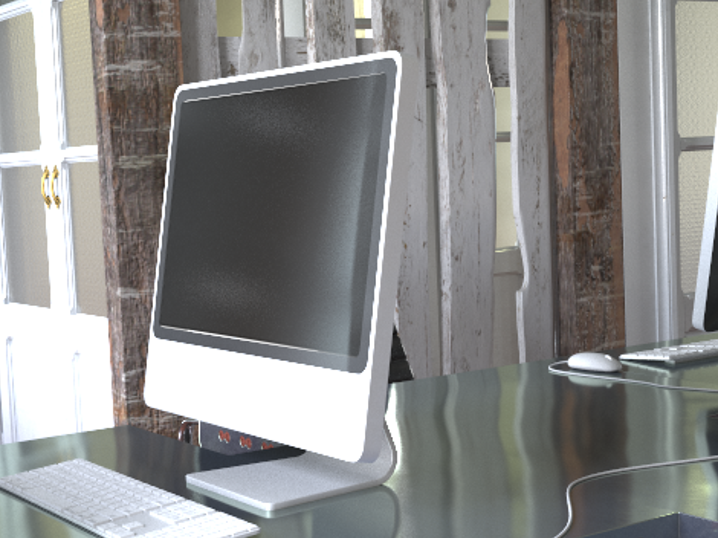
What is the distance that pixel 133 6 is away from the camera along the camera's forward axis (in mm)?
2756

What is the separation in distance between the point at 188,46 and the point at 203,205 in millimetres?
1291

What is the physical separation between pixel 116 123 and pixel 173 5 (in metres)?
0.28

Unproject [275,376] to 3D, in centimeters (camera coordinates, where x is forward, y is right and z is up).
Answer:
(149, -9, -12)

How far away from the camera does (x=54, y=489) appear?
1552mm

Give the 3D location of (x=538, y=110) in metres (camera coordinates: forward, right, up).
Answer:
(3.48, 0.45, 0.40)

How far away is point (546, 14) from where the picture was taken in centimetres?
349

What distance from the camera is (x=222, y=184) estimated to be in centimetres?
163

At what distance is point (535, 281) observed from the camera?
3494mm

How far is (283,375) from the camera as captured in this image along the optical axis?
4.86 feet

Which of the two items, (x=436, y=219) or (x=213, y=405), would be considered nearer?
(x=213, y=405)

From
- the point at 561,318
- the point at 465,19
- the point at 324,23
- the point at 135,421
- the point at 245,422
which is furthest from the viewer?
the point at 561,318

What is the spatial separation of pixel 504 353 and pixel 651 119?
1996mm

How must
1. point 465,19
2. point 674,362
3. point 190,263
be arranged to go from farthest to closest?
point 465,19, point 674,362, point 190,263

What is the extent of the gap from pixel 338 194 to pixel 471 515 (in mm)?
364

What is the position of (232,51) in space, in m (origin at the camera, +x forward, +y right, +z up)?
(2.97, -0.28, 0.48)

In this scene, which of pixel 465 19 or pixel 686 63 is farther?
pixel 686 63

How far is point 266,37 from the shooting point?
300cm

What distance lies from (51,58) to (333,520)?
8.15 ft

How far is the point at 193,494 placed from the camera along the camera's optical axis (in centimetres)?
155

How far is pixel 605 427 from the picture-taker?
1861mm

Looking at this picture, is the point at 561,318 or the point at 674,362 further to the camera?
the point at 561,318

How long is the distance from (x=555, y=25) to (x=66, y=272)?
1.45m
